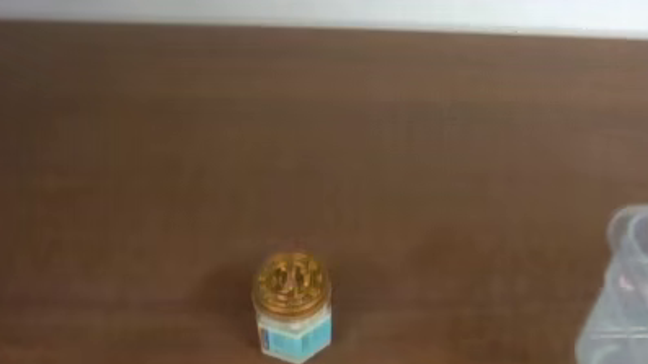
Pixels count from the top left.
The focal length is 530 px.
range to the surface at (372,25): 0.622 m
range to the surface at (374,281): 0.338 m
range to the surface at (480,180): 0.416 m
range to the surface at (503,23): 0.613 m
